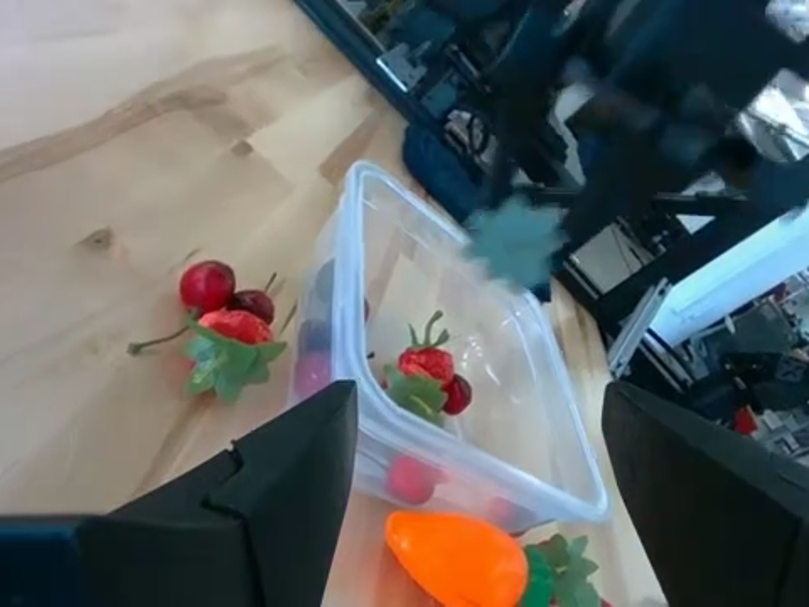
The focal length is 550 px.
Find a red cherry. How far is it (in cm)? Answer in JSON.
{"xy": [209, 284], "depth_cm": 20.7}
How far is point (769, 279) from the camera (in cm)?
178.2
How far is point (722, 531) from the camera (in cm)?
7.0
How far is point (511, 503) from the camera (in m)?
0.223
